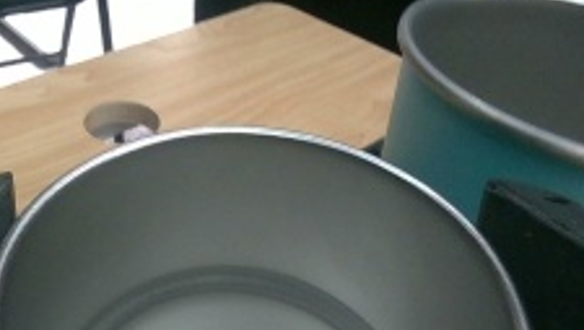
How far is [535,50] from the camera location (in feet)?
0.58

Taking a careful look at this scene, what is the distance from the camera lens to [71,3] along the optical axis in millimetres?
983

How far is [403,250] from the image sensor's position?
0.322ft

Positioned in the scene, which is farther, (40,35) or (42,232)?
(40,35)

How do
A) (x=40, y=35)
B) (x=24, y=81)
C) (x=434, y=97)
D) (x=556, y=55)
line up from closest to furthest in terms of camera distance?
1. (x=434, y=97)
2. (x=556, y=55)
3. (x=24, y=81)
4. (x=40, y=35)

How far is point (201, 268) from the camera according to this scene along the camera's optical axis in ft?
0.36

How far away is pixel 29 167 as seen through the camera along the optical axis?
0.31 metres

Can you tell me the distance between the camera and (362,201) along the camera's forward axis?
100mm

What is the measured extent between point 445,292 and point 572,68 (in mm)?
111

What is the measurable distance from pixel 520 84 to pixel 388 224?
102 millimetres

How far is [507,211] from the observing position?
0.09 m

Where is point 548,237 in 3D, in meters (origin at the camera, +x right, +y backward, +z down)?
(0.035, -0.086, 0.010)

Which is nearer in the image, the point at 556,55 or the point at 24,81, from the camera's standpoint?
the point at 556,55

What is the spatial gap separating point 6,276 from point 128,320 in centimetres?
3.7

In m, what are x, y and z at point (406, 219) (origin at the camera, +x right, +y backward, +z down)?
(0.018, -0.097, 0.009)

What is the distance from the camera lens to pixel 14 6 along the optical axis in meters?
0.91

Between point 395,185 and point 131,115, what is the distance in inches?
11.92
